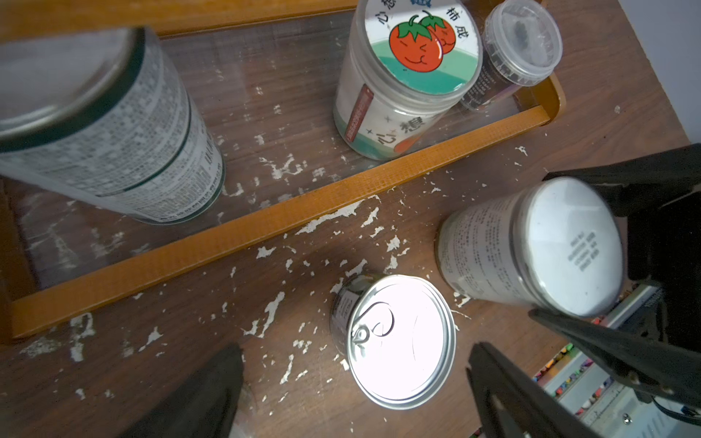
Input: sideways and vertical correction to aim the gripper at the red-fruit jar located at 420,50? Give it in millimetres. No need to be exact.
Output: Jog 39 mm to the right and 104 mm up.
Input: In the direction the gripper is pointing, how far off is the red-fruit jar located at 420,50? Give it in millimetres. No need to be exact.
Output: Looks like 107 mm.
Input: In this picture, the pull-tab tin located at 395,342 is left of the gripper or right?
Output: Right, that's it.
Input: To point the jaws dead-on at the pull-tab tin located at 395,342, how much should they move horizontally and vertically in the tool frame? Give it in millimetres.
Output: The alignment correction needed for the pull-tab tin located at 395,342 in the tool frame is 26 mm to the right and 49 mm down.
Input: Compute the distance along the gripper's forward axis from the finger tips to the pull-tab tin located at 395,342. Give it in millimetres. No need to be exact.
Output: Around 43 mm to go.
